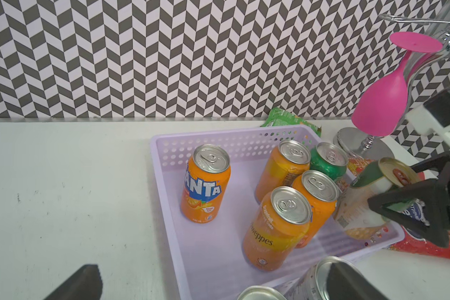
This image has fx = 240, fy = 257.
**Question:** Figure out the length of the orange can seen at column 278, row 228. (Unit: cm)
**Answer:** 12cm

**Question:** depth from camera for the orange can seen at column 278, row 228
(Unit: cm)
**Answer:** 30cm

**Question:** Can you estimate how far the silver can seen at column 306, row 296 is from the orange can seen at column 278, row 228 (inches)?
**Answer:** 3in

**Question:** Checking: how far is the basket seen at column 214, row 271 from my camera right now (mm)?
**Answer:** 345mm

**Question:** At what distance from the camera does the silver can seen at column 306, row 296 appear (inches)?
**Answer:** 9in

